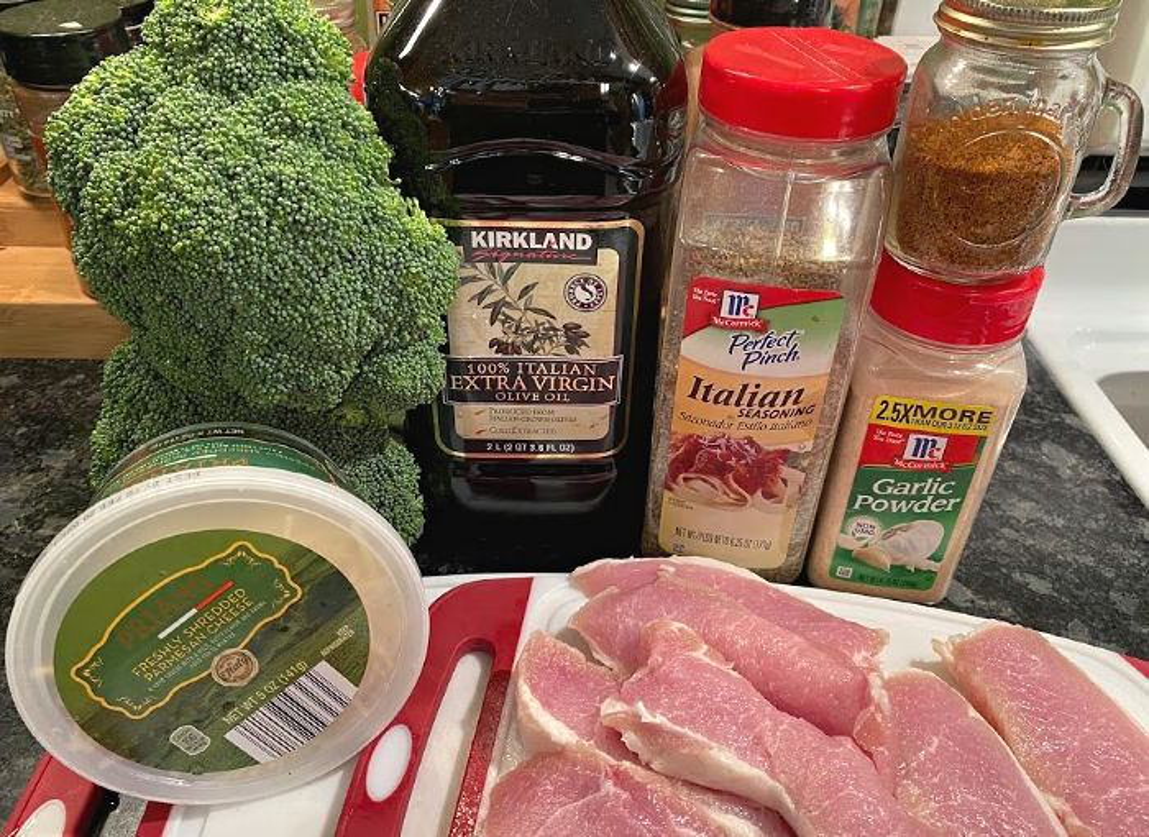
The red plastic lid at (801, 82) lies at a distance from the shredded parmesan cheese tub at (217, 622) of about 24.1cm.
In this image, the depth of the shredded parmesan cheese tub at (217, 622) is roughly 42.3cm.
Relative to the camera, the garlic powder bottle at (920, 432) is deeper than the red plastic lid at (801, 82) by 6.6cm.
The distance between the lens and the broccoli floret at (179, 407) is 46.3cm.
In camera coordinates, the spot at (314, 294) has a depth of 41.6cm.
